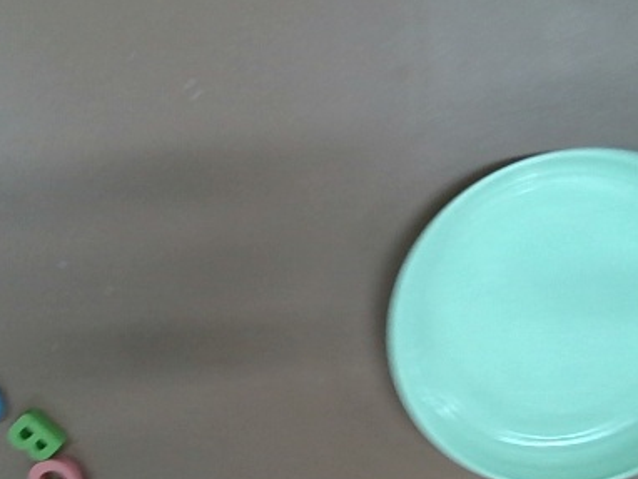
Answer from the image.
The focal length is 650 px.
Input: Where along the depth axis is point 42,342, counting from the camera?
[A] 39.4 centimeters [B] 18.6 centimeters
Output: [A]
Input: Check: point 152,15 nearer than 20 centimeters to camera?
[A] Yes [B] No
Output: [B]
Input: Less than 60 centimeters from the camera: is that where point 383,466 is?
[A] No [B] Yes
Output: [B]
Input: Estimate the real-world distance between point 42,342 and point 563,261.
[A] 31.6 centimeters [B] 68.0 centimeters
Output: [A]
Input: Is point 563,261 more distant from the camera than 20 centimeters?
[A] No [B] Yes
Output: [B]
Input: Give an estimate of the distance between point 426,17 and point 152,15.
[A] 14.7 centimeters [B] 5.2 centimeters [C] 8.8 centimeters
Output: [A]
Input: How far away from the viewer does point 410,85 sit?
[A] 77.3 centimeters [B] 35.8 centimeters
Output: [B]
